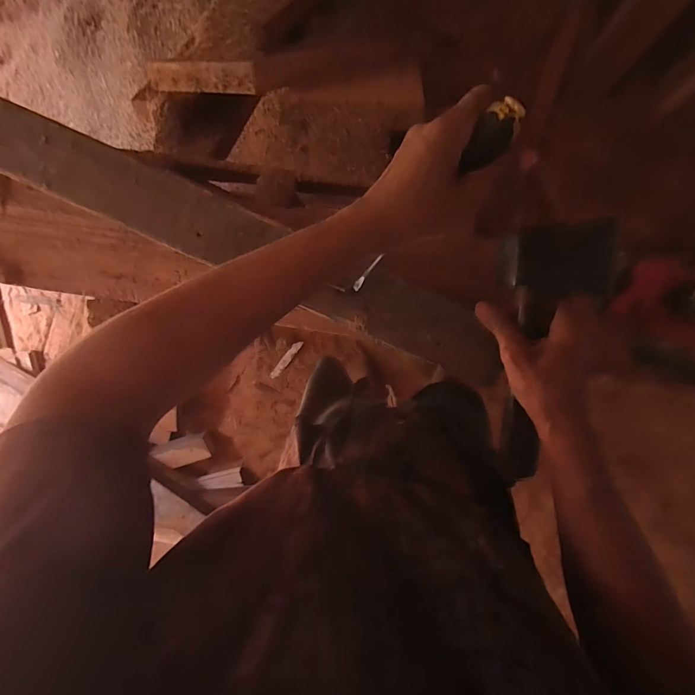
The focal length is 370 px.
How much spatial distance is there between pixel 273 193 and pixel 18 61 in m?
1.18

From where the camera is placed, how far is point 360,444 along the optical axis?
1.332ft

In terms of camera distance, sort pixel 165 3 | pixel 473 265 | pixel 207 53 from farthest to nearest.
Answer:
pixel 165 3
pixel 207 53
pixel 473 265

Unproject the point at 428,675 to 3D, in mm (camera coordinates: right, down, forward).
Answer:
(37, 151, 170)

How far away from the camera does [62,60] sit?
3.250ft

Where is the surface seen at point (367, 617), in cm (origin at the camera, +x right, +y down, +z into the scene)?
(1.0, 13.9, 19.0)

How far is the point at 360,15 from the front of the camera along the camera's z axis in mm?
808

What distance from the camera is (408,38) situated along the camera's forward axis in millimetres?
839

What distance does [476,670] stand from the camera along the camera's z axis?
17.6 cm

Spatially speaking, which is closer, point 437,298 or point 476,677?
point 476,677

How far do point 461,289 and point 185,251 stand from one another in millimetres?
290

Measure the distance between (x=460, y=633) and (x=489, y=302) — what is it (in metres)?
0.27

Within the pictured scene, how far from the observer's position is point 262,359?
1.24 metres

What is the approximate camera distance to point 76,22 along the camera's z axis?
934 millimetres

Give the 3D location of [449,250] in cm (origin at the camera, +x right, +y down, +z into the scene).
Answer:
(9.7, -9.2, 35.0)

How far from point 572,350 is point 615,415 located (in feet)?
4.22

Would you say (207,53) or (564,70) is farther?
(564,70)

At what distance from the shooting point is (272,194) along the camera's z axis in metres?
0.50

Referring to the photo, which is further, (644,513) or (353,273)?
(644,513)

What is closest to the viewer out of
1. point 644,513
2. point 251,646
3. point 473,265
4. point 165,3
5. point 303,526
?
point 251,646

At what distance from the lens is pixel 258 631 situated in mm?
176

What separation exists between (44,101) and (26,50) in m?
0.13

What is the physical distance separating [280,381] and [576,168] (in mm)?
1094
